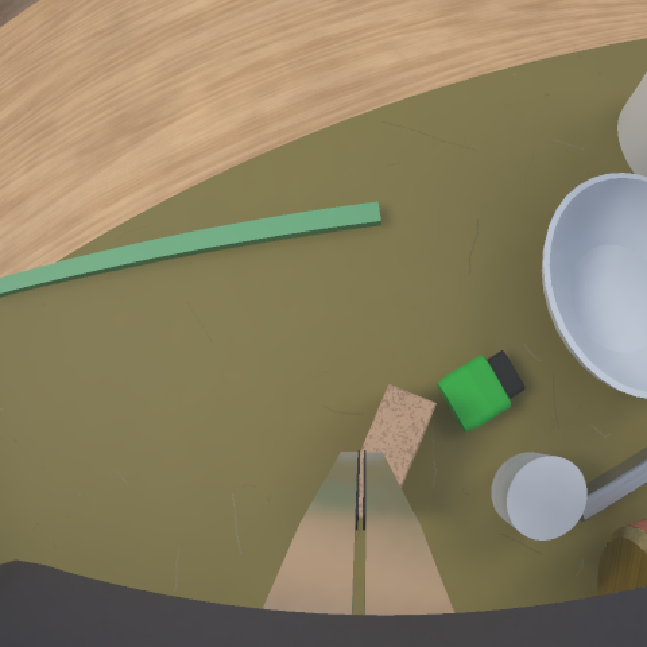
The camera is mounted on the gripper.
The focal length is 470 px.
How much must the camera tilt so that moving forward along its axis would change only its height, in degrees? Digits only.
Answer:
14
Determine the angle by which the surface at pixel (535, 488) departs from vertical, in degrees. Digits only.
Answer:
90
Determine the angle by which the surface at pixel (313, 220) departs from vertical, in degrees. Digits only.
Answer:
90
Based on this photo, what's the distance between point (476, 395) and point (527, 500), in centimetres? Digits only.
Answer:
5.4
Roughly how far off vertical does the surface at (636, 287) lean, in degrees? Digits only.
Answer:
90
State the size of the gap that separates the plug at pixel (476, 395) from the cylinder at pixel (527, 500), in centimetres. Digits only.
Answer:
2.2
